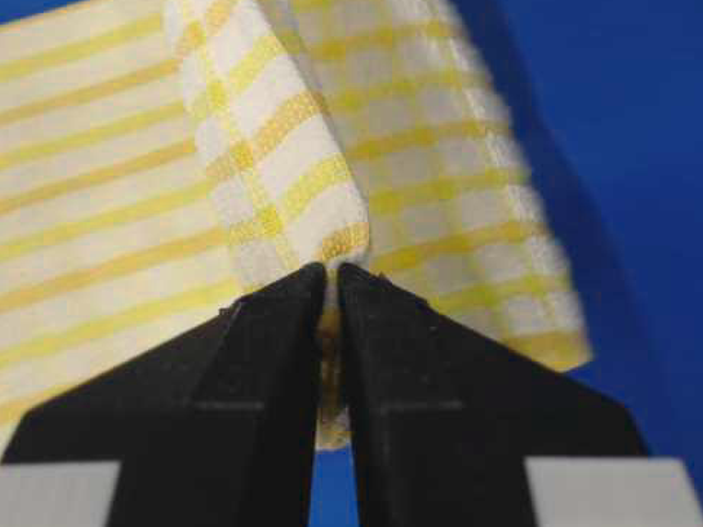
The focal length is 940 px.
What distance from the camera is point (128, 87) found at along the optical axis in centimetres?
25.3

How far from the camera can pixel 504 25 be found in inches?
10.27

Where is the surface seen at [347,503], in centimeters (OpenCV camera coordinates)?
(-0.1, 5.8, 22.9)

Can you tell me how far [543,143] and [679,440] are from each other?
83mm

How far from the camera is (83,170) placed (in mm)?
245

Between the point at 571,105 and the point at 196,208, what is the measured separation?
0.338ft

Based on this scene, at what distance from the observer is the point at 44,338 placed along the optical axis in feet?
0.761

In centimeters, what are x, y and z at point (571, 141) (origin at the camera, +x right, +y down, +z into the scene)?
(5.8, -3.2, 25.0)

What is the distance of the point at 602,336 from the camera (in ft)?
0.771

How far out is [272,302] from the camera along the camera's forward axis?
0.423 ft

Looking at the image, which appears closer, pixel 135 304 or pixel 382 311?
pixel 382 311

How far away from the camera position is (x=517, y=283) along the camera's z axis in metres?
0.225

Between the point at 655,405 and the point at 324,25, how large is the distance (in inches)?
4.88

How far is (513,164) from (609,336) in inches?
1.92

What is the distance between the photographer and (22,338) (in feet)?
0.763

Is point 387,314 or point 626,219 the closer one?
point 387,314

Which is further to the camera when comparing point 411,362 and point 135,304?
point 135,304

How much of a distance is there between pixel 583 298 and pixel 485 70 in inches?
2.61

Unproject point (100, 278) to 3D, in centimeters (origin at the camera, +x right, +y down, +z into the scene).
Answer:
(-6.3, 0.4, 23.5)

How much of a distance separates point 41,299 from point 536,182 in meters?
0.130

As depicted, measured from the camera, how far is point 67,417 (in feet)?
0.281
